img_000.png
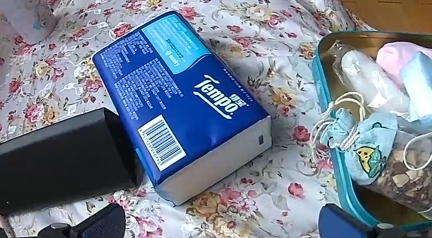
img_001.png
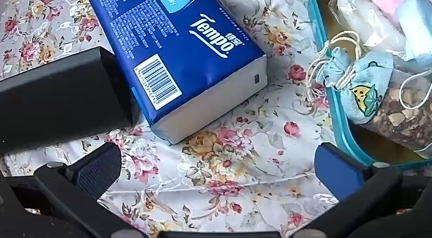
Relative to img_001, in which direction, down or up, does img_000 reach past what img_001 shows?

Up

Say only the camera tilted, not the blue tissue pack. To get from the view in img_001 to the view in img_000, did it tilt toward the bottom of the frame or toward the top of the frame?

Toward the top of the frame

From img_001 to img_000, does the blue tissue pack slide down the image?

Yes

